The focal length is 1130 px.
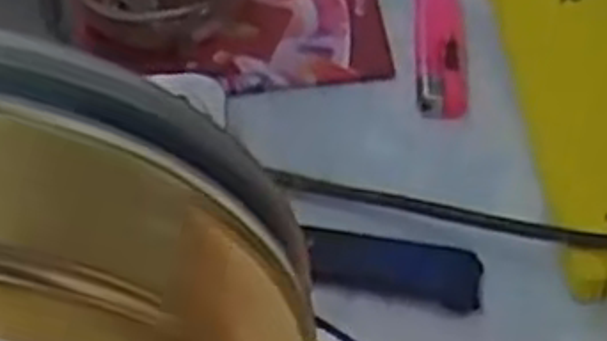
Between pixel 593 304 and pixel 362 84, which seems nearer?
pixel 593 304

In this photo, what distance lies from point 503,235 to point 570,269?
2.6cm

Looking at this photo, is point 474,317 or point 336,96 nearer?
point 474,317

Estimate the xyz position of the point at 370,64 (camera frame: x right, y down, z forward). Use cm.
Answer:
(2.7, -4.2, 45.5)

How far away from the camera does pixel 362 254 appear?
39.2 cm

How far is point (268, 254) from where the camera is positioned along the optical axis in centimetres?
17.6

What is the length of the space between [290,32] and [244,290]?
30.9 cm

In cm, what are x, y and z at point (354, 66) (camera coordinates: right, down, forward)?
(2.0, -4.2, 45.5)

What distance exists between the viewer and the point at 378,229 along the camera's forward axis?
0.40 metres

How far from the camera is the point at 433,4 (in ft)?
1.54

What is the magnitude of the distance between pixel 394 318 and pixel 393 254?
0.03 metres

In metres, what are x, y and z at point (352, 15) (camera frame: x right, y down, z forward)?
(0.021, -0.066, 0.481)

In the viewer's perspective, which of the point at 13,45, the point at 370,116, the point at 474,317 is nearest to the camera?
the point at 13,45

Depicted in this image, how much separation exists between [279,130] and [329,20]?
0.07 metres

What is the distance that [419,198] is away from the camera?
40.0 centimetres

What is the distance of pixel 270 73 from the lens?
0.46 meters

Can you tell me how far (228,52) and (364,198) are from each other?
0.10 m

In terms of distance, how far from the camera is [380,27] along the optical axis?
470mm

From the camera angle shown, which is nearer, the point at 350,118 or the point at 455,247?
the point at 455,247

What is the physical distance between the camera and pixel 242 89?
458 mm

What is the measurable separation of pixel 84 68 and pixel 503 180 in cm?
26.4

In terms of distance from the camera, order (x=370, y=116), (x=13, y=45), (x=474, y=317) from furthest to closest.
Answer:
(x=370, y=116), (x=474, y=317), (x=13, y=45)

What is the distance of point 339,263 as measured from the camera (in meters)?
0.39
